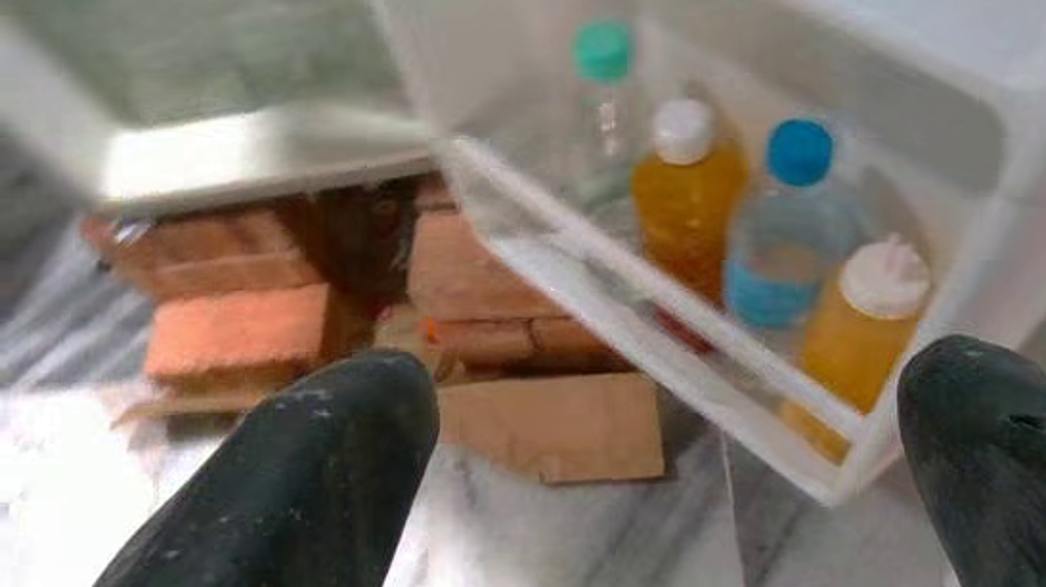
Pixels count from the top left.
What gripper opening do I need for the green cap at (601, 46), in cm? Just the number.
3.1
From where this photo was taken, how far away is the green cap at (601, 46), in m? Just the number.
0.395
